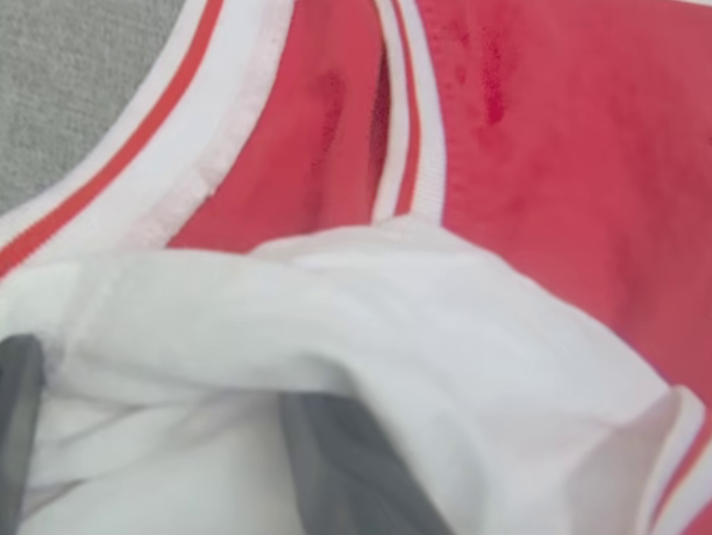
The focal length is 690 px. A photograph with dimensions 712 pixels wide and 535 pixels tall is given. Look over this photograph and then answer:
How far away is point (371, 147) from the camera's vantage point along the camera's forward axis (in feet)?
0.493

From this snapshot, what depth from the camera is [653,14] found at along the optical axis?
24.4cm

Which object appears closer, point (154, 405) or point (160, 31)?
point (154, 405)

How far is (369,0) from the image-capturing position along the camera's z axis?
16.6 centimetres

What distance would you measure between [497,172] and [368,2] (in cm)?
4.9

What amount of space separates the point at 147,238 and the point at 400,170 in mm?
59

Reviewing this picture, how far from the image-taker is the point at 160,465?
0.299 ft

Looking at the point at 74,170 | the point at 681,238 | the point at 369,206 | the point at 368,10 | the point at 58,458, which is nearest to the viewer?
the point at 58,458

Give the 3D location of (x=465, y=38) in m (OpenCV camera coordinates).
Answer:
(0.026, -0.057, 0.184)

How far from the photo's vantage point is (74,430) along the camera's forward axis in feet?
0.299

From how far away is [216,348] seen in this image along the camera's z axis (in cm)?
9.5

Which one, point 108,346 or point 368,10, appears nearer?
point 108,346

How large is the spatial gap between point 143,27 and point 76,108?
2.9 cm

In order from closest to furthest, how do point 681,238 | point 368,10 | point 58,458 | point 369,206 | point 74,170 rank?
point 58,458 < point 74,170 < point 369,206 < point 368,10 < point 681,238

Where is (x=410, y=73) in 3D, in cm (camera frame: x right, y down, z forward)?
(1.1, -4.3, 16.3)

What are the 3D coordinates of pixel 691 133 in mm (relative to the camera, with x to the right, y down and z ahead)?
(94, -38, 224)

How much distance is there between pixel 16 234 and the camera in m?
0.104

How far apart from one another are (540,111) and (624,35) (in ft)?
0.190

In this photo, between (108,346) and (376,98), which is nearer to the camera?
(108,346)

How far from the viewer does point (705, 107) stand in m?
0.235

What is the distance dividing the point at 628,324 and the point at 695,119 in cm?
8.4

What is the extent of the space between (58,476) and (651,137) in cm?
18.5

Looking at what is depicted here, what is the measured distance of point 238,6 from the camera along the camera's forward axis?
6.14 inches
